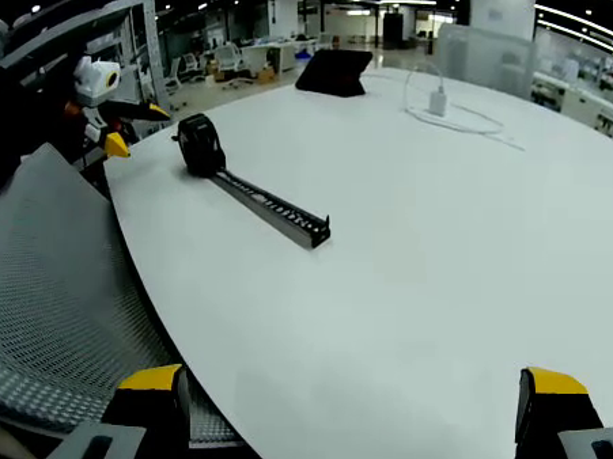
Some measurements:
Input: Determine whether pixel (485, 140) is positioned at a distance of less than 1 meter from the camera.
(A) No (B) Yes
Output: (B) Yes
Input: how much farther is pixel (298, 56) compared to pixel (439, 243)
(A) 1.77 meters (B) 0.83 meters (C) 0.39 meters (D) 3.79 meters
Output: (D) 3.79 meters
Input: Which one's further back, pixel (515, 365) or pixel (506, 170)?
(A) pixel (506, 170) (B) pixel (515, 365)
Output: (A) pixel (506, 170)
Input: In this image, is pixel (370, 432) over 0.09 meters away from the camera?
(A) Yes (B) No
Output: (A) Yes
